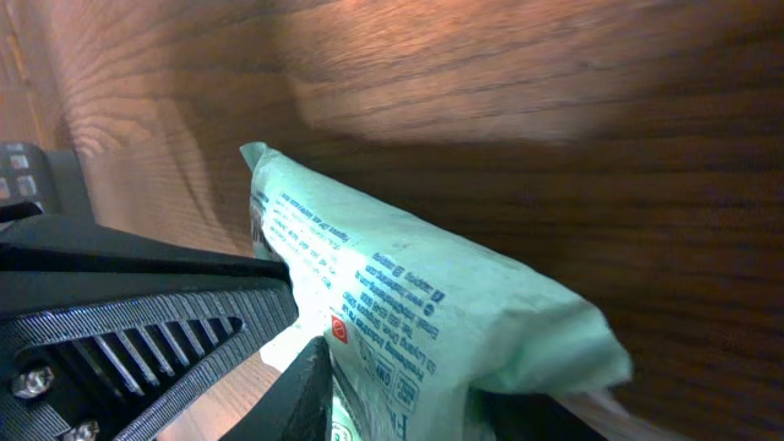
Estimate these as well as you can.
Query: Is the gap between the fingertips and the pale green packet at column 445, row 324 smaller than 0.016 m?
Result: no
